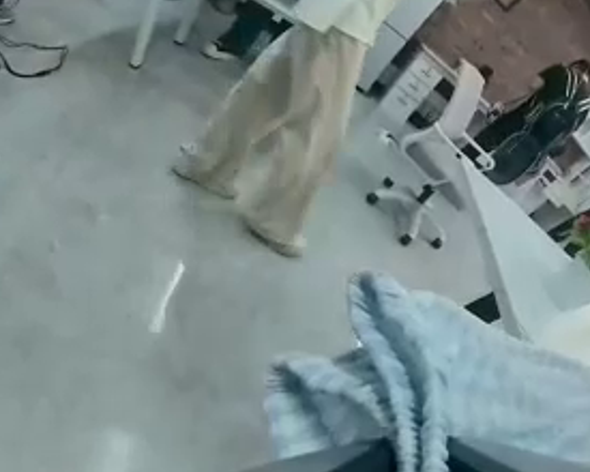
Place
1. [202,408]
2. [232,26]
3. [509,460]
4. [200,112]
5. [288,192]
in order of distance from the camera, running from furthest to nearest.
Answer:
[232,26], [200,112], [288,192], [202,408], [509,460]

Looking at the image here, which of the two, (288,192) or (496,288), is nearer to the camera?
(496,288)

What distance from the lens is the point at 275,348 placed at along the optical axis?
97.5 centimetres

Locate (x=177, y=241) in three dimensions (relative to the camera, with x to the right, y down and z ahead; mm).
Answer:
(-378, 13, 1084)

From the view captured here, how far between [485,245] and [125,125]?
140.8 centimetres

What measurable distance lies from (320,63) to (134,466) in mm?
1060

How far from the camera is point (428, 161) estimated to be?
1530 mm

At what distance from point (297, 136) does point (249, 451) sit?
0.87m

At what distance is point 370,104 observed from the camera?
3062 millimetres

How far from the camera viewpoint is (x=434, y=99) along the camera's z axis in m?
3.30

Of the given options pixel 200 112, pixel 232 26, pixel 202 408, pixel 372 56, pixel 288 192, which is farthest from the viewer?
pixel 372 56

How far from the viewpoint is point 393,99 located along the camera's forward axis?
317.2 centimetres

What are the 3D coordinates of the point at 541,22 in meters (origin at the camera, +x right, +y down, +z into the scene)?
(2.453, -2.517, 2.580)

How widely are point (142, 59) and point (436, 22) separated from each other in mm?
2949

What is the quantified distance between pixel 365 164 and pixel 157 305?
162.4cm

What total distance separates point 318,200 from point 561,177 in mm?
3604

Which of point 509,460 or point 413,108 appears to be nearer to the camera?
point 509,460

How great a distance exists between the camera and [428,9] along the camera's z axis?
250.0 cm

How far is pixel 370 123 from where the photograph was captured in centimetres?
268.6

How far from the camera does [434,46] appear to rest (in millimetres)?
3147

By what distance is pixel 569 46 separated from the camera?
2.59 metres

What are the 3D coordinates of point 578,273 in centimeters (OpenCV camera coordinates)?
(36.9, 4.2, 31.7)

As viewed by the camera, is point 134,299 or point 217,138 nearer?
point 134,299
